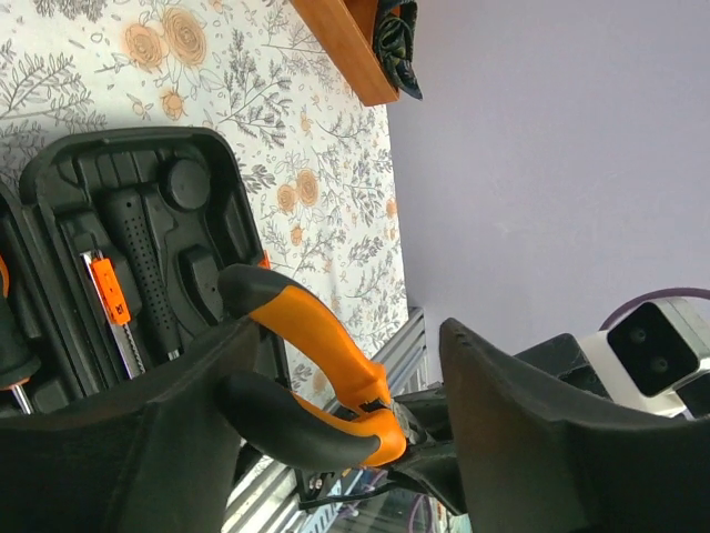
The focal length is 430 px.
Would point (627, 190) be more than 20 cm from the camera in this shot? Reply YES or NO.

YES.

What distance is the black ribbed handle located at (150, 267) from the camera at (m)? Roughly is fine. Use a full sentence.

From where the picture was taken, the black ribbed handle located at (150, 267) is about 0.27 m away.

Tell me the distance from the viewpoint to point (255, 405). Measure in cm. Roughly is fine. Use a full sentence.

From the lens, point (255, 405) is about 11 cm away.

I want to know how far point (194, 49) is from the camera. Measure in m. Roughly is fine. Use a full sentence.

The estimated depth of point (194, 49) from the camera is 0.32 m.

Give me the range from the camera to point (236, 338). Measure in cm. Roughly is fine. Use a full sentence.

The estimated depth of point (236, 338) from the camera is 12 cm.

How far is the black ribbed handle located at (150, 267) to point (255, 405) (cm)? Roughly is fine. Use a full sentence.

The distance of the black ribbed handle located at (150, 267) from point (255, 405) is about 19 cm.

